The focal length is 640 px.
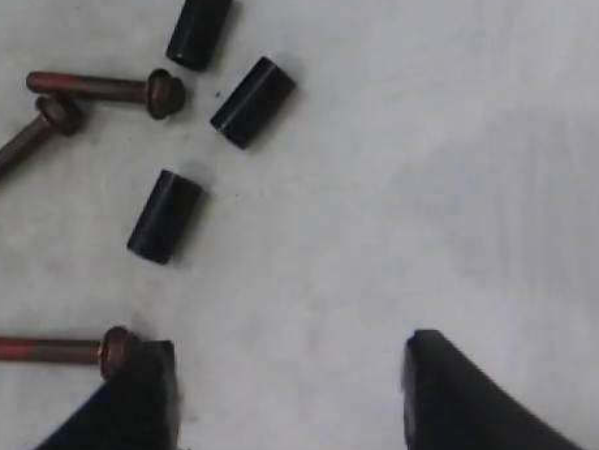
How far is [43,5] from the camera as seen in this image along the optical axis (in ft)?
0.908

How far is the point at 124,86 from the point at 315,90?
80mm

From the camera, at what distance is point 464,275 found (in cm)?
22.8

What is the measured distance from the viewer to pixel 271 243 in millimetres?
247

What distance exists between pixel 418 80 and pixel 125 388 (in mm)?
175

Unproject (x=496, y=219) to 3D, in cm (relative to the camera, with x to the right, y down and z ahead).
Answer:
(6.9, -0.2, 22.6)

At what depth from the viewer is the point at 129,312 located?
259 millimetres

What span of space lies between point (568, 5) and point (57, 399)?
0.245 meters

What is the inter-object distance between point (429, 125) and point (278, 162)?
5.9 centimetres

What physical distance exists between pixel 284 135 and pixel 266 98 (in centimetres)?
1.6

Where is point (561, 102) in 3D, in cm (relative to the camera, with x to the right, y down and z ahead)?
(9.0, -4.2, 22.1)

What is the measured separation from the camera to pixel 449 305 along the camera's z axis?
229mm

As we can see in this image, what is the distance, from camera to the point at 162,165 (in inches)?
10.31

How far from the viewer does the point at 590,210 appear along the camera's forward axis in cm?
21.7

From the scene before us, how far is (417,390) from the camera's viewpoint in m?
0.108

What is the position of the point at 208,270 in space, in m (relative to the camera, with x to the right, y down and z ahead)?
(-0.036, 0.018, 0.253)

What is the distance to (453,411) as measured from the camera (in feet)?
0.295

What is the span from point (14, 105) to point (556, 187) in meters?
0.224
